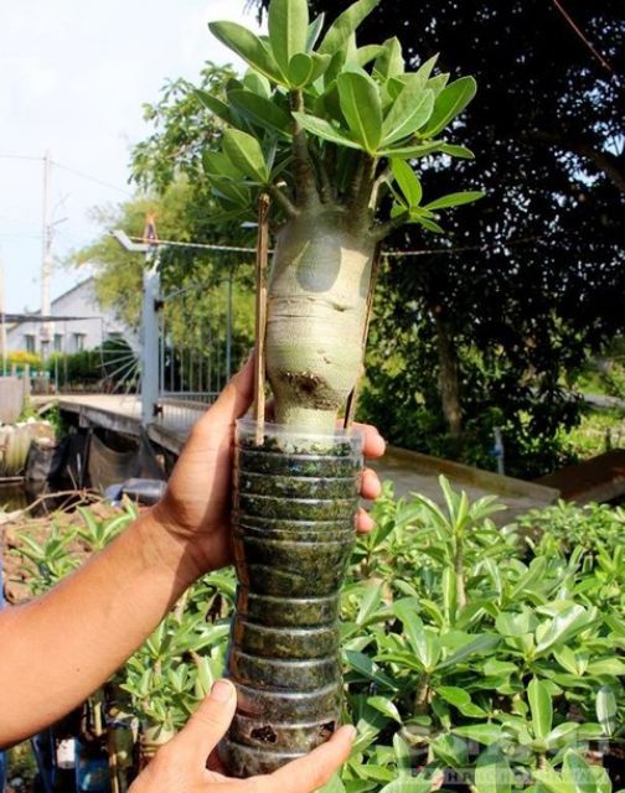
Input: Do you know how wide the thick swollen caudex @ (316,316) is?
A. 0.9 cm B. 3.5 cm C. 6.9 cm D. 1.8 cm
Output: C.
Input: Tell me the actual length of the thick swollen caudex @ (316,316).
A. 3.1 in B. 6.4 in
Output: B.
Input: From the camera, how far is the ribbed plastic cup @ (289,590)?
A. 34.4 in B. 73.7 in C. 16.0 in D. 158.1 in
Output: A.
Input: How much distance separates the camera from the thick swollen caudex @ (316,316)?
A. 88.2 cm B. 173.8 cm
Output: A.
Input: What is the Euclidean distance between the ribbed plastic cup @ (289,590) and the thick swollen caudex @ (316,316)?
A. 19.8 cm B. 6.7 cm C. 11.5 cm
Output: A.
